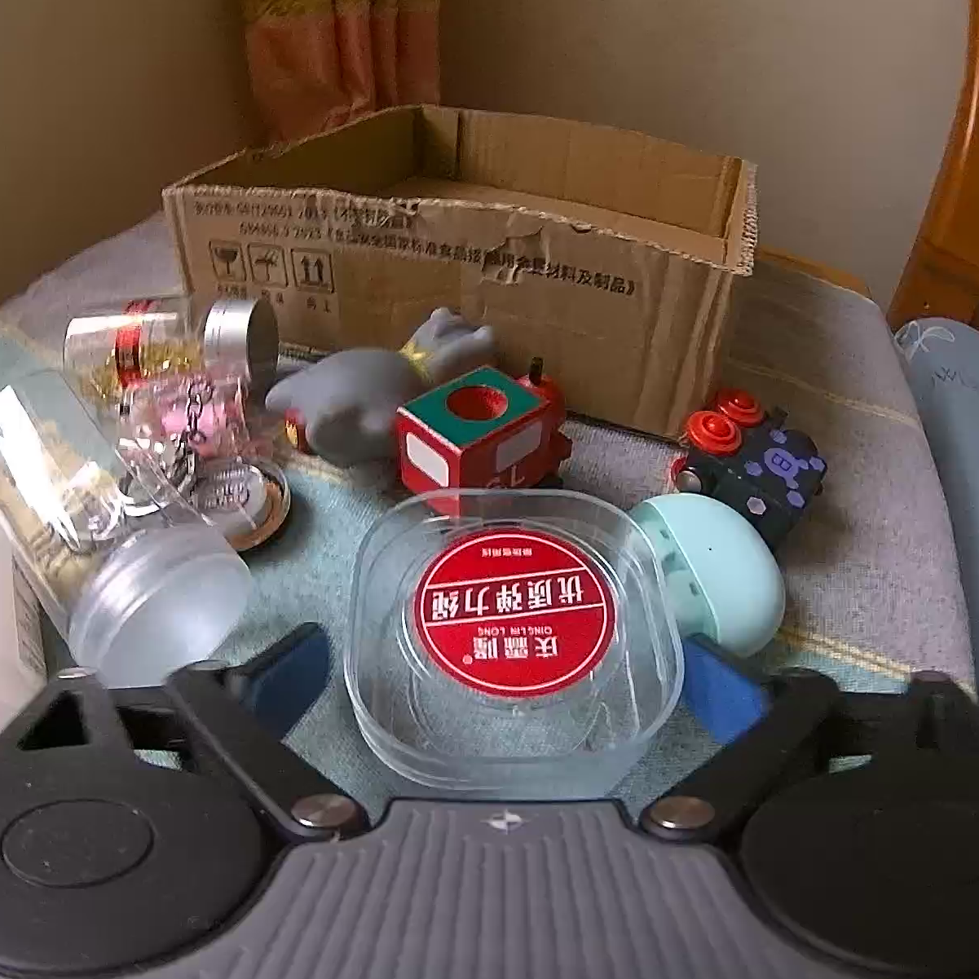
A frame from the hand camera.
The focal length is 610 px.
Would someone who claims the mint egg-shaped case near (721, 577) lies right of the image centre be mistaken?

no

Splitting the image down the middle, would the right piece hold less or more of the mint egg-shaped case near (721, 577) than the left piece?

more

